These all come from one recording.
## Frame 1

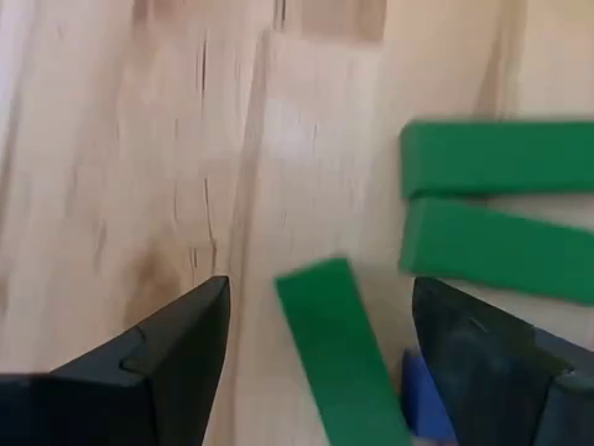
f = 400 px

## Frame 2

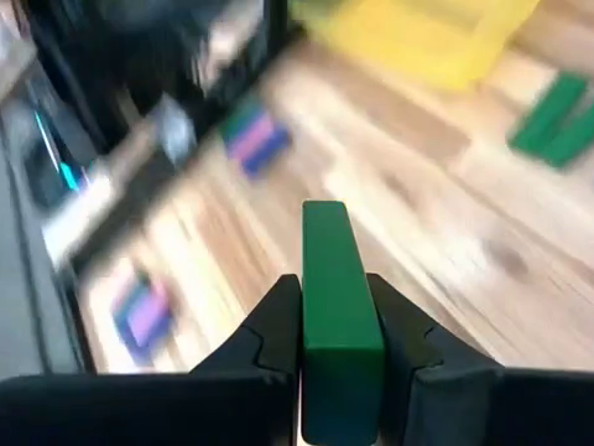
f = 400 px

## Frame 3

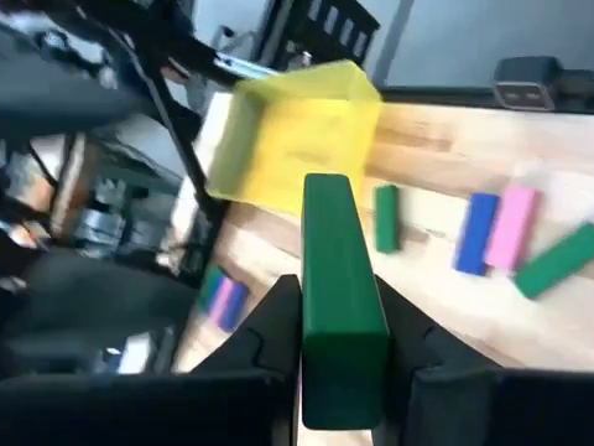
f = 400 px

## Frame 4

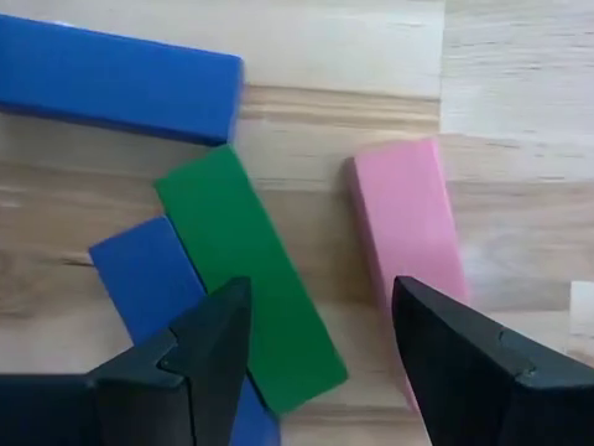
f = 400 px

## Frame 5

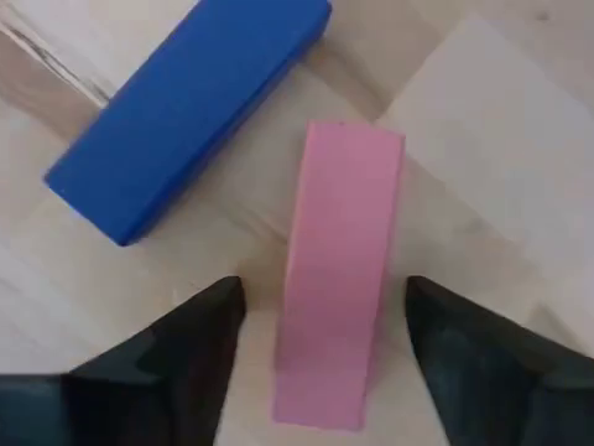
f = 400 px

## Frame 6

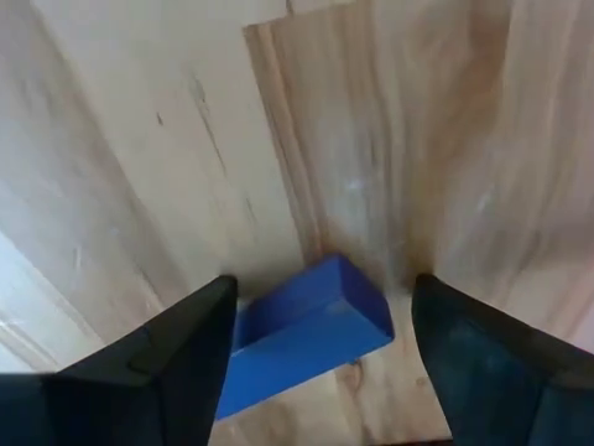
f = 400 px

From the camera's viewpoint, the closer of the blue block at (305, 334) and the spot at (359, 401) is the blue block at (305, 334).
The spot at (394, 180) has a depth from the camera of 82 mm.
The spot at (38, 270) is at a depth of 96 mm.
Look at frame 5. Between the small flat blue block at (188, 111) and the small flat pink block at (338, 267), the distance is 48 mm.
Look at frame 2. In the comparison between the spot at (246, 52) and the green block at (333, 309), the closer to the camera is the green block at (333, 309).
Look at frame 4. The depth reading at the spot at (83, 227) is 124 mm.
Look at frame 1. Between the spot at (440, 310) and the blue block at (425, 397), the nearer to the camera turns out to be the spot at (440, 310).
